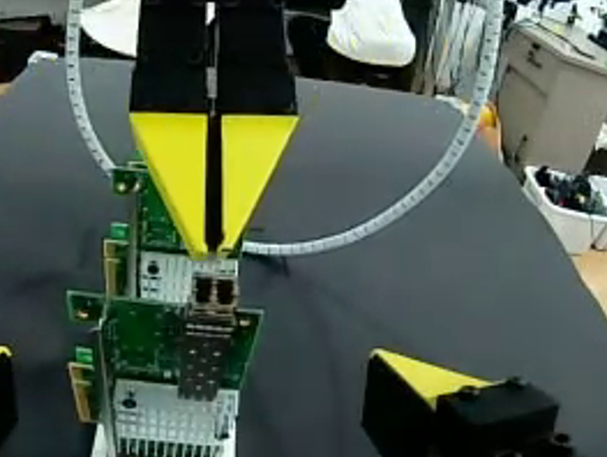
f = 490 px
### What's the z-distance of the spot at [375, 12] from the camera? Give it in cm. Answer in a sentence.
The spot at [375, 12] has a depth from the camera of 197.3 cm.

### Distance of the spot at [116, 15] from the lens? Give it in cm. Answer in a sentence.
The spot at [116, 15] has a depth from the camera of 179.9 cm.

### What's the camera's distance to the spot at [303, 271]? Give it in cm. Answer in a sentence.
Along the camera's viewing axis, the spot at [303, 271] is 40.2 cm out.

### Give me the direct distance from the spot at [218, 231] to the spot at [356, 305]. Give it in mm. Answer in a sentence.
A straight line from the spot at [218, 231] to the spot at [356, 305] would be 280 mm long.

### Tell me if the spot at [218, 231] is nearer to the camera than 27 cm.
yes

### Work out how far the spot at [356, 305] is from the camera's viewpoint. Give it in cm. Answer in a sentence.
The camera sees the spot at [356, 305] at a depth of 38.4 cm.

